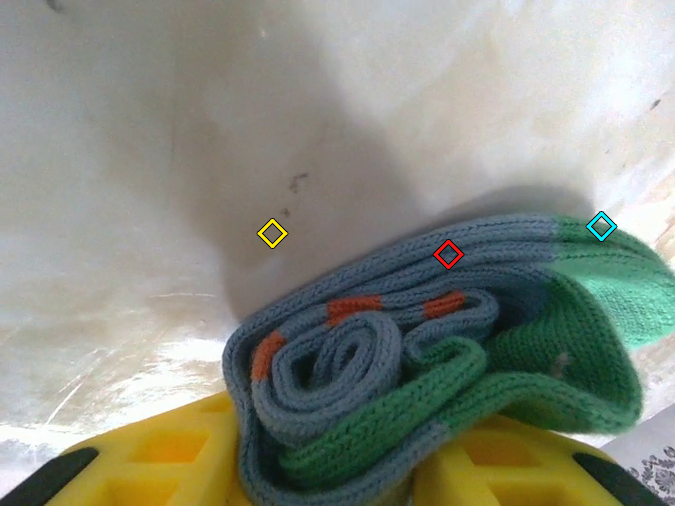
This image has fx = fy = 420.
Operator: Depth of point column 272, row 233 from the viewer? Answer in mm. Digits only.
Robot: 70
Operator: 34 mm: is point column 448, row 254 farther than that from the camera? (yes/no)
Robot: Yes.
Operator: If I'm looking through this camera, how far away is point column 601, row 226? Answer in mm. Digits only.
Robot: 84
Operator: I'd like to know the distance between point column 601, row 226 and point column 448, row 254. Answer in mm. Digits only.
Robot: 33
